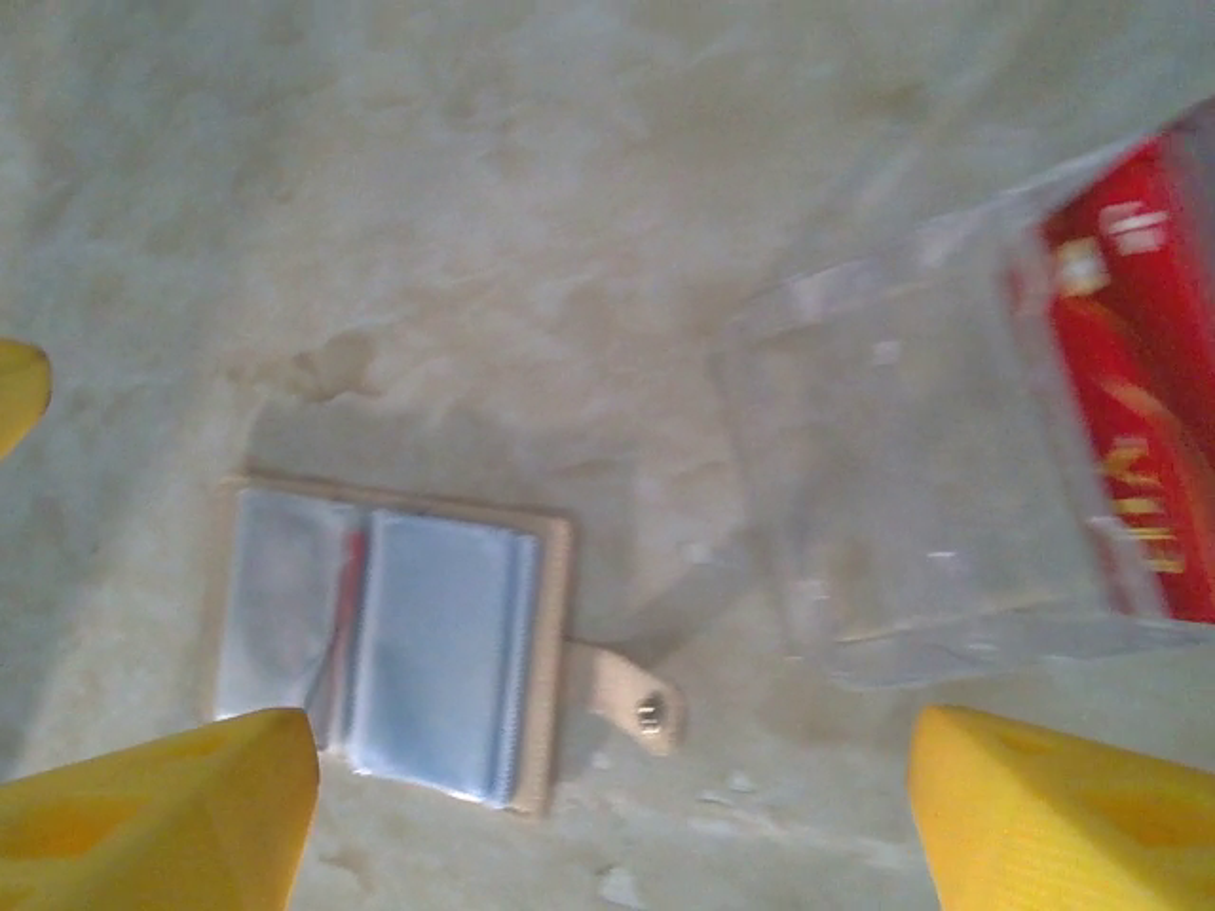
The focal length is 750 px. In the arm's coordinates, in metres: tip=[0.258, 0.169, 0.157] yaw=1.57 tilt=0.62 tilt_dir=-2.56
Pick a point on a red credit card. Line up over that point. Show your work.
Red credit card: pixel (1140, 418)
Where the gripper would land: (785, 602)
Gap right in the image ≈ 0.080 m
Gap up in the image ≈ 0.047 m
Image right, in the arm's axes = (cos(yaw), sin(yaw)) = (cos(1.57), sin(1.57)) = (0.001, 1.000)
Image up, in the arm's axes = (-sin(yaw), cos(yaw)) = (-1.000, 0.001)
Move = gap right × image right + gap up × image up = 0.080 × (0.001, 1.000) + 0.047 × (-1.000, 0.001) = (-0.047, 0.080) m
Target = tip + move = (0.258, 0.169) + (-0.047, 0.080) = (0.211, 0.249) m
Distance to move = √((-0.047)² + 0.080²) = 0.093 m
Lined up to begin with (within 0.02 m)? 0.093 ≥ 0.02, so no
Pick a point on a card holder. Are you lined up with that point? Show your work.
Card holder: pixel (399, 636)
Where the gripper would land: (785, 602)
Gap right in the image ≈ -0.137 m
Gap up in the image ≈ -0.017 m
Image right, in the arm's axes = (cos(yaw), sin(yaw)) = (cos(1.57), sin(1.57)) = (0.001, 1.000)
Image up, in the arm's axes = (-sin(yaw), cos(yaw)) = (-1.000, 0.001)
Move = gap right × image right + gap up × image up = -0.137 × (0.001, 1.000) + (-0.017) × (-1.000, 0.001) = (0.017, -0.137) m
Target = tip + move = (0.258, 0.169) + (0.017, -0.137) = (0.275, 0.032) m
Distance to move = √(0.017² + (-0.137)²) = 0.138 m
Lined up (within 0.02 m)? 0.138 ≥ 0.02, so no
